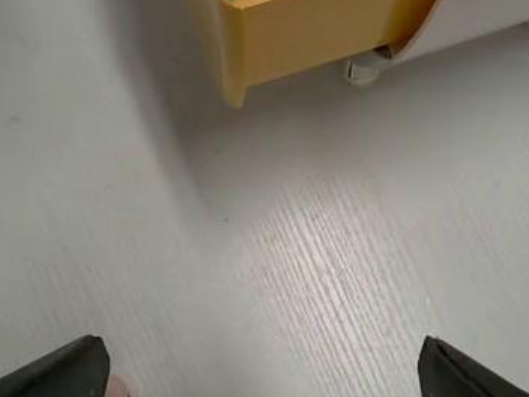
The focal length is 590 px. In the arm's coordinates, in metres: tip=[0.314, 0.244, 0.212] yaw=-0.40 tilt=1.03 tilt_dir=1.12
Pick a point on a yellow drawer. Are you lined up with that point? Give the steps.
Yellow drawer: at (338, 14)
Where the gripper would land, going straight down: (247, 363)
Error right in the picture ≈ 0.028 m
Error up in the picture ≈ 0.124 m
Picture right, in the arm's axes = (cos(yaw), sin(yaw)) = (cos(-0.40), sin(-0.40)) = (0.921, -0.389)
Picture up, in the arm's axes = (-sin(yaw), cos(yaw)) = (0.389, 0.921)
Move = error right × picture right + error up × picture up = 0.028 × (0.921, -0.389) + 0.124 × (0.389, 0.921) = (0.074, 0.103) m
New position = tip + move = (0.314, 0.244) + (0.074, 0.103) = (0.388, 0.347) m
Length of the move = √(0.074² + 0.103²) = 0.127 m
Lined up (within 0.02 m)? 0.127 ≥ 0.02, so no
